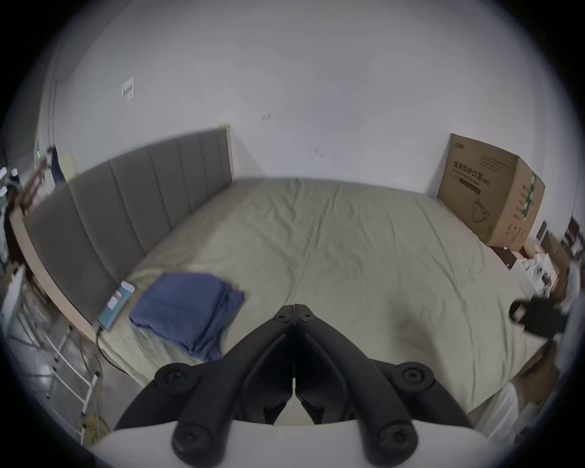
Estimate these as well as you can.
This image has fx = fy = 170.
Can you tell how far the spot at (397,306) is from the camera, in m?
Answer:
0.332 meters
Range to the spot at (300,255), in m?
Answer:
0.484 meters
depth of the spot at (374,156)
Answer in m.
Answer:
0.939 meters
